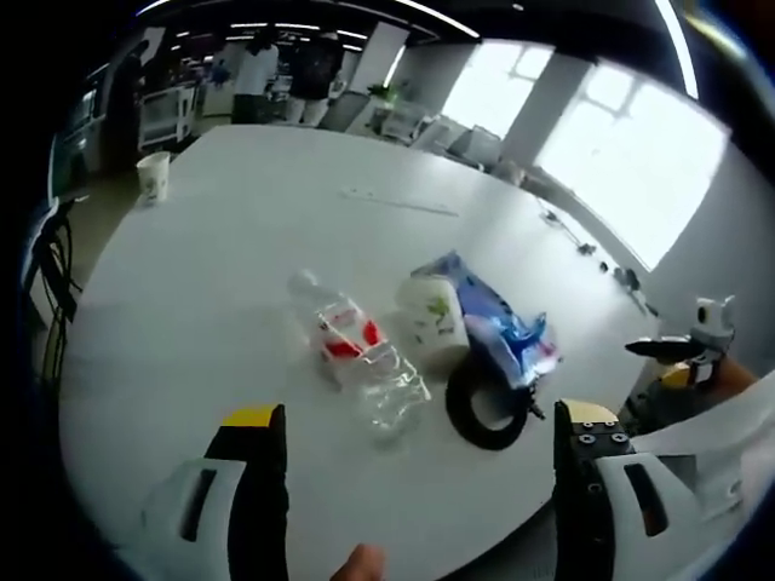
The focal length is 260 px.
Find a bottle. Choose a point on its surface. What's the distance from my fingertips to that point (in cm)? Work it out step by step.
Where the fingertips would meet: pixel (406, 396), depth ≈ 12.4 cm
Bottle: pixel (385, 386), depth ≈ 23.9 cm
Forward = object depth - fingertip depth = 23.9 - 12.4 = 11.5 cm
Right of the fingertips ≈ -2.2 cm
Down from the fingertips ≈ 3.6 cm
Straight-line distance = sqrt(forward^2 + right^2 + down^2) = sqrt(11.5^2 + (-2.2)^2 + 3.6^2) = 12.2 cm
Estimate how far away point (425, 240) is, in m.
0.461
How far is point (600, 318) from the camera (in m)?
0.577
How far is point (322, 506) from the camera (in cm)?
14.0
